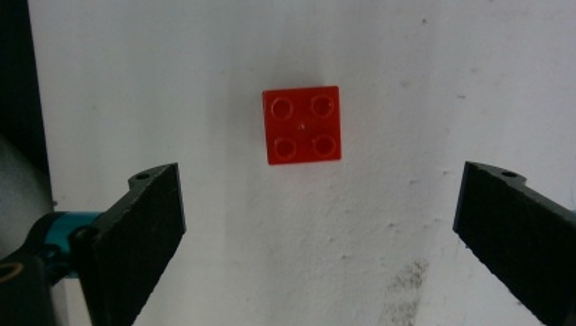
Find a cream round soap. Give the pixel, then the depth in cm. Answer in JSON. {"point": null, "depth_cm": null}
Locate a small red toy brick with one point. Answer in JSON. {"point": [302, 124]}
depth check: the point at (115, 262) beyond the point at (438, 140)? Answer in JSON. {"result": false}
